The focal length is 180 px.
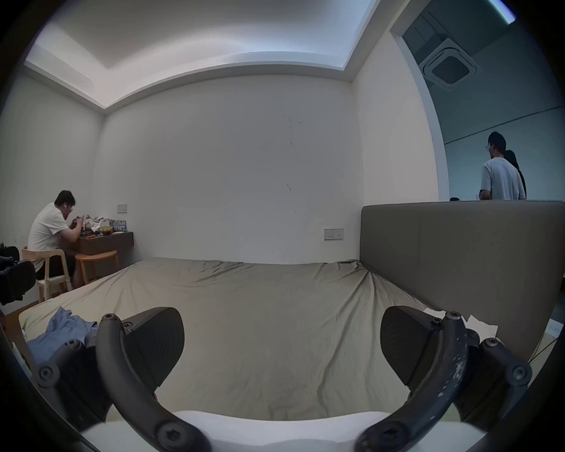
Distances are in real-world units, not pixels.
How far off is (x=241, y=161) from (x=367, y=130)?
1.14 metres

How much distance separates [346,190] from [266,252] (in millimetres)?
872

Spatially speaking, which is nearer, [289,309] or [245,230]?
[289,309]

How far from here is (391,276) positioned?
947 millimetres

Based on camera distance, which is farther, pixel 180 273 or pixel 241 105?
pixel 241 105

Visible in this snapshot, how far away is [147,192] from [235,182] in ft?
3.11

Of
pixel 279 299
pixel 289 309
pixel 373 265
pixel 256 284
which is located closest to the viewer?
pixel 289 309

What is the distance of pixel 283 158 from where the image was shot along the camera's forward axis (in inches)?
55.37

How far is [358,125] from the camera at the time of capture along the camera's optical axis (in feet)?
4.57

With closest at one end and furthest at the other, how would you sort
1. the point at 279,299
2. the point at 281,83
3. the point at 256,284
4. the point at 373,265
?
the point at 279,299, the point at 256,284, the point at 373,265, the point at 281,83

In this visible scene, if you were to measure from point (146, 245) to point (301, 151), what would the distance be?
175.5 cm

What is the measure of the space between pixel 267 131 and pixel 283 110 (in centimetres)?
26.6

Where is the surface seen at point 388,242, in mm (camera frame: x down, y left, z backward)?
(107, -689, -1000)

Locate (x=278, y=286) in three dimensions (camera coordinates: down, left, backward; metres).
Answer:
(0.364, 0.023, -1.007)

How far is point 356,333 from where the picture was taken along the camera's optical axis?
53.6 centimetres

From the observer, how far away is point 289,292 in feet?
3.05

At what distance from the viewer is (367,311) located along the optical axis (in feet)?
2.21

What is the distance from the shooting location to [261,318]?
26.35 inches

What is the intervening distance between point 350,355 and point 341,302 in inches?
14.46

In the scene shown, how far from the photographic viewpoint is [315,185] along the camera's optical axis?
56.40 inches

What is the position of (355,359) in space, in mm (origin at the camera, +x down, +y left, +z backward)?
(413, -224, -405)

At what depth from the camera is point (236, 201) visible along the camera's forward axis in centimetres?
142.1

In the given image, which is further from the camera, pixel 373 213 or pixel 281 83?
pixel 281 83
